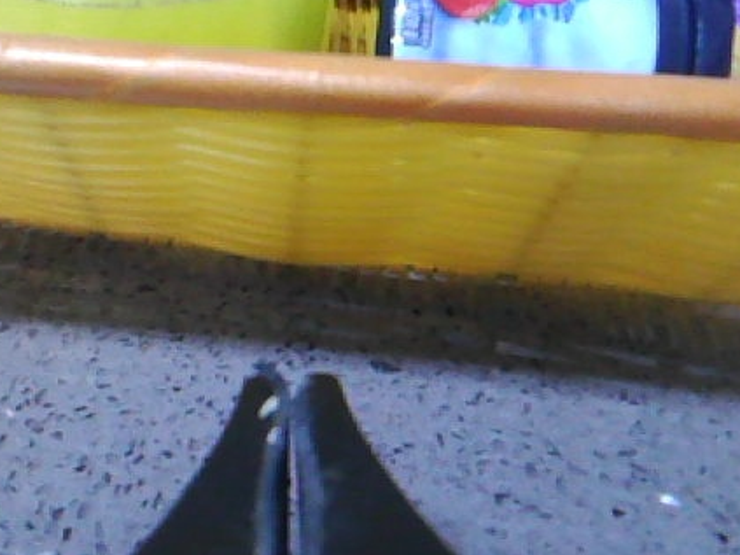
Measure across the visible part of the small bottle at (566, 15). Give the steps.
Actual size ≈ 8.1 cm
Edge pixels: (381, 7), (736, 23)
Size in the image = sqrt((736 - 381)^2 + (23 - 7)^2) = 355 px
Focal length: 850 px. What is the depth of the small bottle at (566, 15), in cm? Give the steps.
Depth = focal length * actual size / size in the image = 850 * 8.1 / 355 = 19.4 cm
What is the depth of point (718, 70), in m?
0.198
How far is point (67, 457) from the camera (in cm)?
15.6
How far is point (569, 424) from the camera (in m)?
0.167
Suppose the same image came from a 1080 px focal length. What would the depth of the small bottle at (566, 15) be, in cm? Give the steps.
Depth = focal length * actual size / size in the image = 1080 * 8.1 / 355 = 24.6 cm
